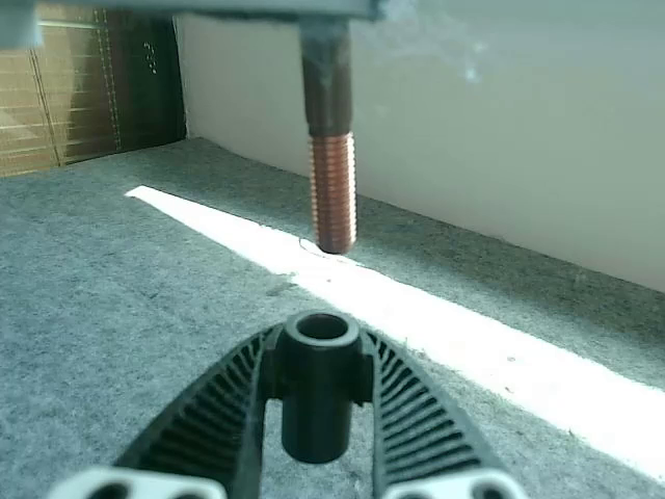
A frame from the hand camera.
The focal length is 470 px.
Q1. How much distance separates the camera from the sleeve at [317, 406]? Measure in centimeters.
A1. About 11.5 centimeters

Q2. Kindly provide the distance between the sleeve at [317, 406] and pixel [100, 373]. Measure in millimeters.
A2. About 237 millimeters

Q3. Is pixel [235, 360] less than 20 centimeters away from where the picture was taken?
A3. Yes

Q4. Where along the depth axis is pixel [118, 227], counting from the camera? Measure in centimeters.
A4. About 47.3 centimeters

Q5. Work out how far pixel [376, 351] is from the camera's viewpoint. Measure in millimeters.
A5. About 115 millimeters

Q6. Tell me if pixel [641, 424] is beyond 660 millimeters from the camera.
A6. No

